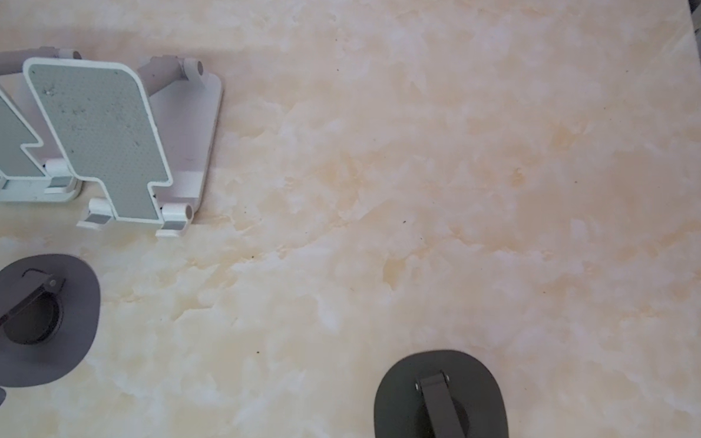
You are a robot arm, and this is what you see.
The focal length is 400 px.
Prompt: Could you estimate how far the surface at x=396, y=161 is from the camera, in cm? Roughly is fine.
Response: 30

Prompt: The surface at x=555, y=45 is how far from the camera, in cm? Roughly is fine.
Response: 33

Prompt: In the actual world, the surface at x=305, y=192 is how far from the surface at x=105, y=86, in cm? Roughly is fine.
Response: 13

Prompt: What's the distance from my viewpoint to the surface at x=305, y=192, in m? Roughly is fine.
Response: 0.30

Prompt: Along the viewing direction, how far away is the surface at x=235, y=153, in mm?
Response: 311

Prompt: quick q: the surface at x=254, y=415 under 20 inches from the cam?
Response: Yes

